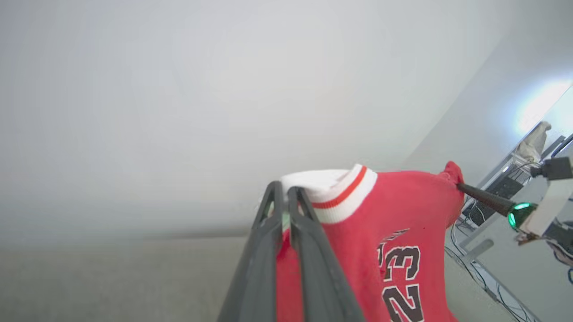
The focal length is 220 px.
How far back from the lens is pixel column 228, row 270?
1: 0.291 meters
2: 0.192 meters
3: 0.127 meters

1

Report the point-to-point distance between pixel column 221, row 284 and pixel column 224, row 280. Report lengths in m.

0.008 meters

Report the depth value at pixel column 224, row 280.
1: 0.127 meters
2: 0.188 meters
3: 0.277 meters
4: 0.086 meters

3

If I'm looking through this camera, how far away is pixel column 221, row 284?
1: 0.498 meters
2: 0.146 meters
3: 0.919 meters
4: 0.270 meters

4

